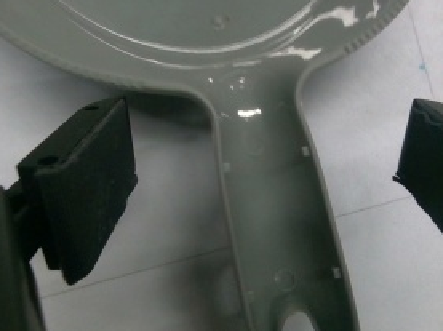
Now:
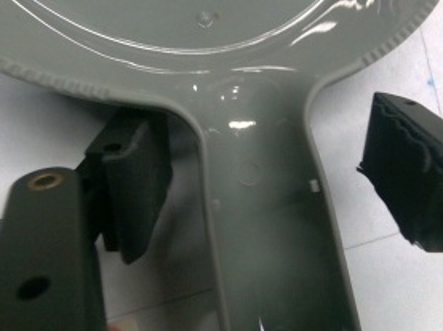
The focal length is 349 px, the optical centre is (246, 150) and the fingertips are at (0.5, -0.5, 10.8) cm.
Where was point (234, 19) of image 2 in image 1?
[243, 21]
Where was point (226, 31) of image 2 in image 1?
[236, 31]
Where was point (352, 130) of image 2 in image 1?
[350, 111]
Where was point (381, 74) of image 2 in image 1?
[375, 61]
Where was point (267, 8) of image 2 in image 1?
[271, 9]
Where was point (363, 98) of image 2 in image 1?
[360, 84]
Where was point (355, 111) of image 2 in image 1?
[352, 94]
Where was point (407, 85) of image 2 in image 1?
[400, 70]
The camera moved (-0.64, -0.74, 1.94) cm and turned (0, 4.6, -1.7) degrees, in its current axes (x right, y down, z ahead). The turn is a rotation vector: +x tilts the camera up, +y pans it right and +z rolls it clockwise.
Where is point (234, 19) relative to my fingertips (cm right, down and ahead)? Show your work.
Match in image 1: (243, 21)
Lens distortion: small
Without the rotation = (243, 21) rotated by (0, -4.6, 1.7) degrees = (219, 20)
Disparity in x = 219 - 234 = -15 px
Pixels from centre = 219 - 246 = -27 px
Depth = (focal length × move right - pixels from centre × move ahead) / disparity = (349 × (-0.64) - (-27) × 1.94) / (-15) = (-223.36 - (-52.38)) / (-15) = -170.98 / (-15) = 11.4 cm
Right of the camera = (x - centre x) × depth / focal length = (234 - 246) × 11.4 / 349 = -0.4 cm
Down from the camera = (y - centre y) × depth / focal length = (19 - 150) × 11.4 / 349 = -4.3 cm
From the fingertips = (right, down, depth) - fingertips = (-0.4, -4.3, 11.4) - (0.5, -0.5, 10.8) = (-0.9, -3.8, 0.6) cm
Is that point where the fingertips would close? no
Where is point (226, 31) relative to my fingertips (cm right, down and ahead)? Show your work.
Match in image 1: (236, 31)
Lens distortion: small, but there's too little parallax to triangulate reliably
Depth by eye ≈ 10.6 cm
Right of the camera = (x - centre x) × depth / focal length = (226 - 246) × 10.6 / 349 = -0.6 cm
Down from the camera = (y - centre y) × depth / focal length = (31 - 150) × 10.6 / 349 = -3.6 cm
From the fingertips = (right, down, depth) - fingertips = (-0.6, -3.6, 10.6) - (0.5, -0.5, 10.8) = (-1.1, -3.1, -0.2) cm
Is that point where the fingertips would close? no
